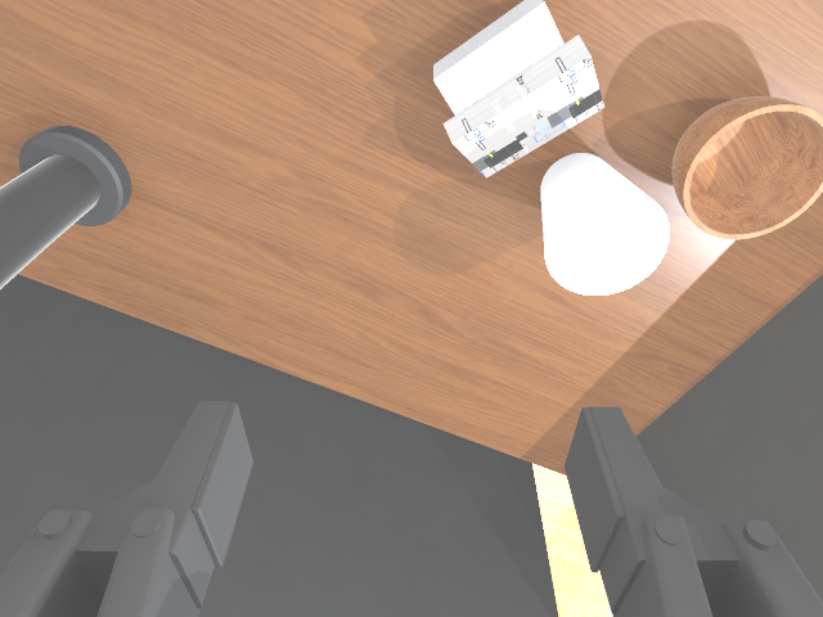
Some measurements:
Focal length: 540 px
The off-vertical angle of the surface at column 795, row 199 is 3°.
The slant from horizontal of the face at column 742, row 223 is 85°.
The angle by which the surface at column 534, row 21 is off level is 1°.
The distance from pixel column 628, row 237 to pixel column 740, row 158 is 12.5 cm.
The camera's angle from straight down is 36°.
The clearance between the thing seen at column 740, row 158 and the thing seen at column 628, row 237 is 3.0 cm.
